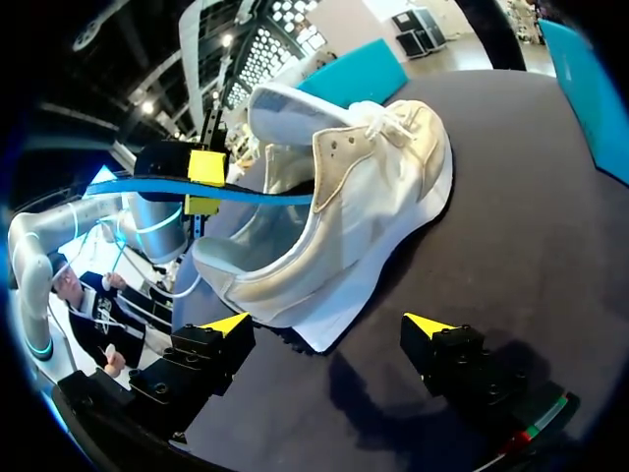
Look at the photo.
> Give the depth of the shoe @ 364,197 relative to the camera. (Unit: inches) A rough figure will do. Reply in plain English.
It's roughly 5 inches from the lens.
> What's the camera's distance to pixel 253,309, in inches? A rough figure will do. Reply in plain English.
Roughly 5 inches from the viewpoint.
> Figure out the depth difference between pixel 435,124 and the closer pixel 214,259
(Unit: inches) A rough figure will do. Reply in plain English.
Looks like 2 inches.
> Find the real distance, not the image one, between pixel 214,259 and the shoe @ 364,197. (Unit: inches) A rough figure will do. Reply in plain English.
They're about 4 inches apart.
> For the log: distance between pixel 464,104 and pixel 441,300, in inches? A rough figure will do. Reply in plain English.
Approximately 12 inches.
> How far is pixel 185,283 from where the picture was taken, in inches? A rough figure will do. Reply in plain English.
21 inches.
> Is pixel 464,104 less than 6 inches out from the lens? (yes/no)
no
